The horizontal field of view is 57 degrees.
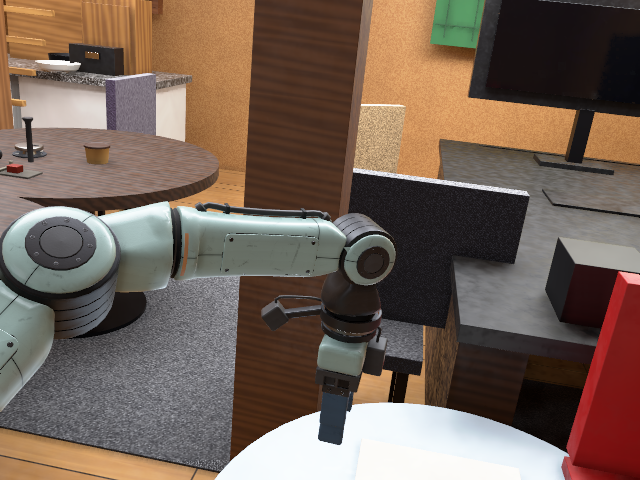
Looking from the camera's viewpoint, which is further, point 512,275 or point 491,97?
point 491,97

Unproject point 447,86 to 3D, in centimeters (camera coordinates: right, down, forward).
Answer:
(106.9, -128.7, 495.3)

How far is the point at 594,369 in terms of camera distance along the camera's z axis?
3.991 ft

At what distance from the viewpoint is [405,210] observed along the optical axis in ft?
6.006

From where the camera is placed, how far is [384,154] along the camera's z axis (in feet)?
11.664

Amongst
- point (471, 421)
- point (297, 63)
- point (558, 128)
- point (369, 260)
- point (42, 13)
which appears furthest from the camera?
point (558, 128)

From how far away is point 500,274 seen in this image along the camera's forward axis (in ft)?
5.702

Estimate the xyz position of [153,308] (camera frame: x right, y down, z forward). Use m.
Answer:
(-0.804, 0.331, 2.851)

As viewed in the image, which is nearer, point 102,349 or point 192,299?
point 102,349

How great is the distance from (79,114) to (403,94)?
2.589 metres

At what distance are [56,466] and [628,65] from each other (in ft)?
10.595

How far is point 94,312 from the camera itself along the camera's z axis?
0.498 metres

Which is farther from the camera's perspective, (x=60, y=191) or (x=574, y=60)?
(x=574, y=60)

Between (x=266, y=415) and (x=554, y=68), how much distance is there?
256.3 cm

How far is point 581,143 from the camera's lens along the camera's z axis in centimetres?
332.3

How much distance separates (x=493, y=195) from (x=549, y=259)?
321mm

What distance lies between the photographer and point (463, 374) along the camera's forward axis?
156.9cm

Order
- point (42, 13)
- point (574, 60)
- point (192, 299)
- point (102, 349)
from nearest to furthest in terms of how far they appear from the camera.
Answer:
1. point (102, 349)
2. point (192, 299)
3. point (574, 60)
4. point (42, 13)

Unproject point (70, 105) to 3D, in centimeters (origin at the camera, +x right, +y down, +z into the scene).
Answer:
(-167.9, -90.5, 397.6)

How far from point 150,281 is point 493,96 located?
313.5cm

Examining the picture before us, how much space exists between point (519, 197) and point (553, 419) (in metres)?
1.058

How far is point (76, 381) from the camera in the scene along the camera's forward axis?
2.253 metres

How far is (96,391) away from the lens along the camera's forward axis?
220.7 cm
